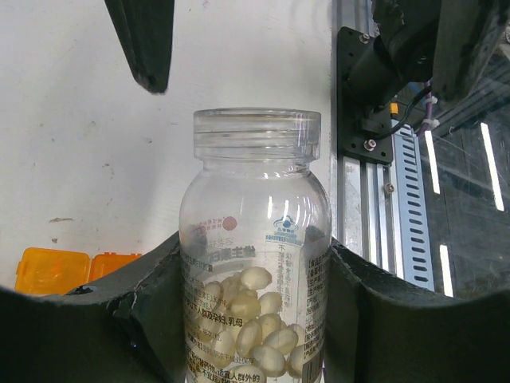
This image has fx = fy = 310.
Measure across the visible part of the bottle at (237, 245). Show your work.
Physical size ≈ 4.7 cm
Opposite edges: (181, 245), (328, 245)
Size in pixels = 328 − 181 = 147 px
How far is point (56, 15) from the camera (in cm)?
30.1
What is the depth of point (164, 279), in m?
0.090
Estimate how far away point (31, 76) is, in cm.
27.3
